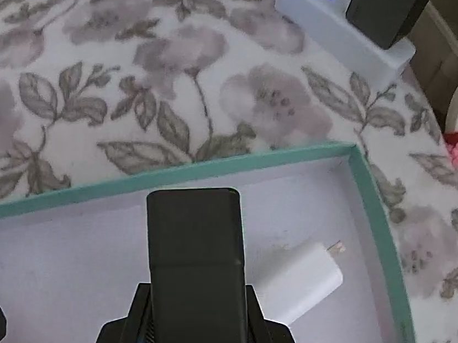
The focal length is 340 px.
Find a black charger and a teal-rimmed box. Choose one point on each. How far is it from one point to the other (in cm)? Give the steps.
Black charger: at (195, 230), depth ≈ 10.0 cm
Teal-rimmed box: at (330, 150), depth ≈ 17.4 cm
Difference in the image plane ≈ 8.4 cm
Depth difference = 17.4 - 10.0 = 7.4 cm
Total distance = √(difference in the image plane² + depth difference²) = √(8.4² + 7.4²) = 11.2 cm
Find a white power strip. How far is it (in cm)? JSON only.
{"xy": [315, 1], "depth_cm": 21.3}
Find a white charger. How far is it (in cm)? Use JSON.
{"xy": [306, 274], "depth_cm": 13.6}
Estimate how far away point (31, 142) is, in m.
0.214
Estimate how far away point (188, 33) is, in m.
0.239
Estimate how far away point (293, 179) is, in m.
0.194
